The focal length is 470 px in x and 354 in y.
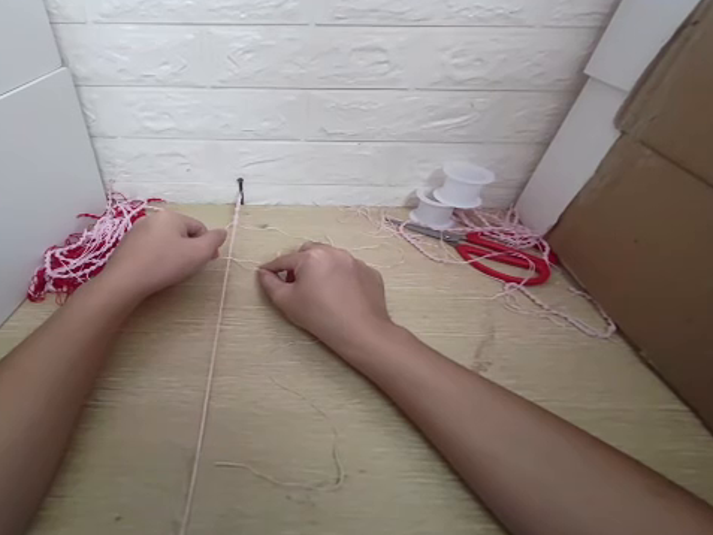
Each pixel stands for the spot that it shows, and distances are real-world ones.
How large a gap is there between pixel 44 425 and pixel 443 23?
0.494m

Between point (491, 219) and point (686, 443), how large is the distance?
0.933 ft

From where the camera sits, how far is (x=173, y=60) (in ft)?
1.221

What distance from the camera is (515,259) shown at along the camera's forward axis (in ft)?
1.722

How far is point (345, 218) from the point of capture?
552 millimetres

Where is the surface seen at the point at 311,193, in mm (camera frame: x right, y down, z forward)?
(-52, -114, 552)

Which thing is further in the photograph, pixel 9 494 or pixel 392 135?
pixel 392 135

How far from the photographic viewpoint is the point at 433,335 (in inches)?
17.38

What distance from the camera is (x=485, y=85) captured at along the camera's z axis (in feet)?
1.479

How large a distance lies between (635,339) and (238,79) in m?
0.449

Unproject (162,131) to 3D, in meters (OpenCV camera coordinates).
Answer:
(-0.202, -0.185, 0.445)

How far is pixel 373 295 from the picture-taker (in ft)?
1.336

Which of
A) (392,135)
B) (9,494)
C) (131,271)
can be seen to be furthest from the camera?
(392,135)

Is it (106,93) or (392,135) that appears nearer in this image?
(106,93)

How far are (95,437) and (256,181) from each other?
346 mm

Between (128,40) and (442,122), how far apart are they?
327 millimetres

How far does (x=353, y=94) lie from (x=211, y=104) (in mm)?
143

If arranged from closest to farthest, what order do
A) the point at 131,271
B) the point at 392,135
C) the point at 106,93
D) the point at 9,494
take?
1. the point at 9,494
2. the point at 131,271
3. the point at 106,93
4. the point at 392,135

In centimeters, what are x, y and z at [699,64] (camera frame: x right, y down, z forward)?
(23.0, -18.3, 33.5)

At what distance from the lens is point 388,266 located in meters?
0.498

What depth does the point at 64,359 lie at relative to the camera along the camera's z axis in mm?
303

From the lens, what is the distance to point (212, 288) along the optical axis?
0.444m
